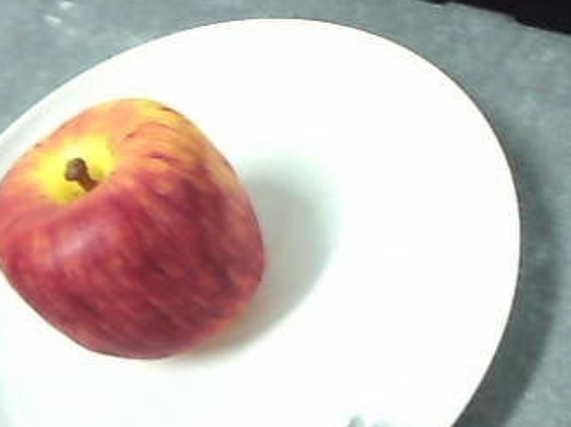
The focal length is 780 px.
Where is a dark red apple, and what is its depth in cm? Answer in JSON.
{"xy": [125, 226], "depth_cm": 20.0}
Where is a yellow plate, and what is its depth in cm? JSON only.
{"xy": [374, 191], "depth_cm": 26.9}
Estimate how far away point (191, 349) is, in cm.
25.3
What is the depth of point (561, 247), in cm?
25.0
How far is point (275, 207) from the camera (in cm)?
28.1
